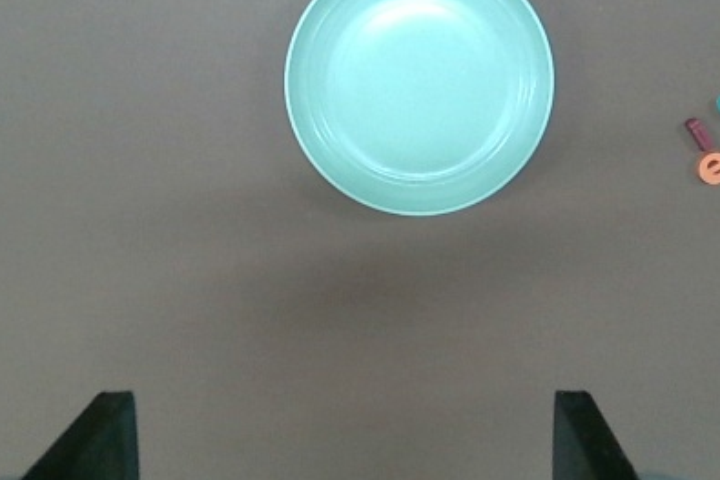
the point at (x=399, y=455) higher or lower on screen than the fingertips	Lower.
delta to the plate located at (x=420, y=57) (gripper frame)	Right 3.1 cm, up 9.1 cm, forward 37.8 cm.
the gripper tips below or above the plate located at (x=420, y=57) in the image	Below.
